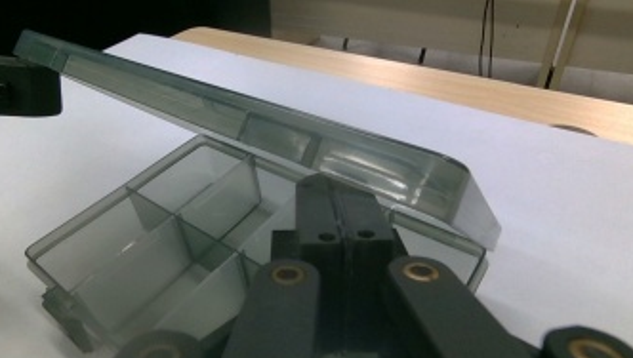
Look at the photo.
A string stretched from the spot at (559, 292) to the lid at (252, 126) would measure 19.8 cm.
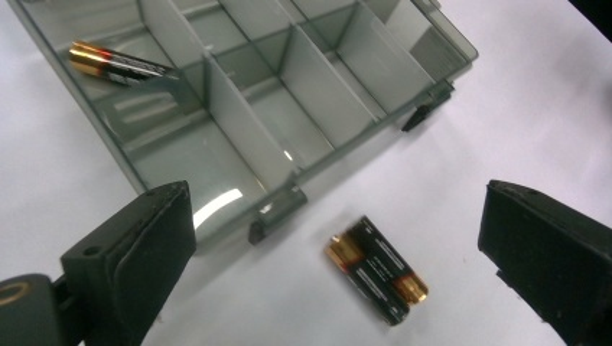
A string stretched from the spot at (554, 206) to the box at (289, 92) would measure 14.3 cm.
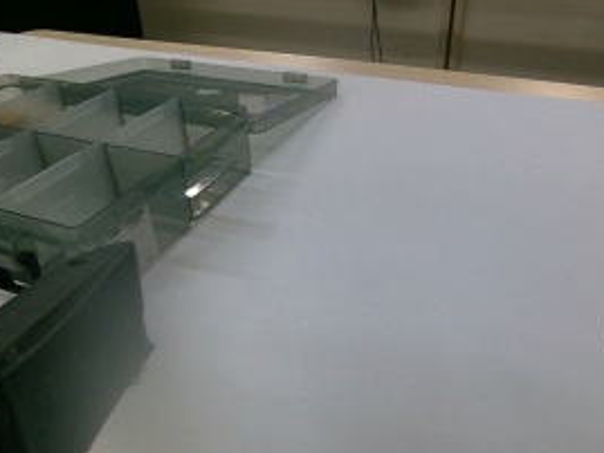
A string stretched from the spot at (310, 104) to the box at (50, 146) would measure 17.5 cm.
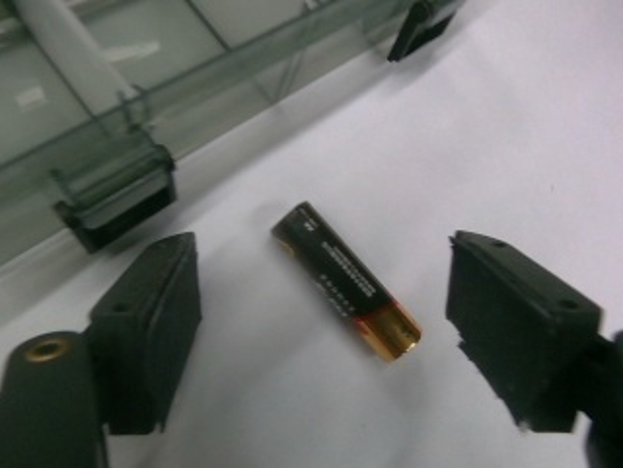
A string stretched from the spot at (88, 186) to the battery at (347, 281) would measure 6.7 cm.
